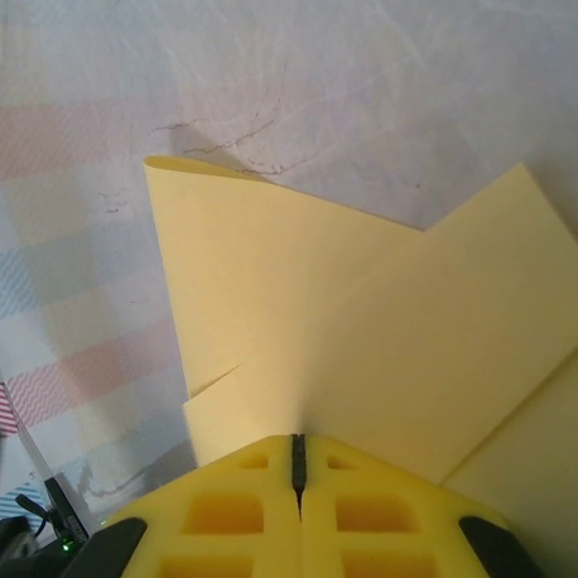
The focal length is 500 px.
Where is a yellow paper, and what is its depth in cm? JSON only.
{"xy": [408, 370], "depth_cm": 6.7}
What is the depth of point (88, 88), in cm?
12.1
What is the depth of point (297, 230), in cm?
7.6
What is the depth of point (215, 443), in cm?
12.6
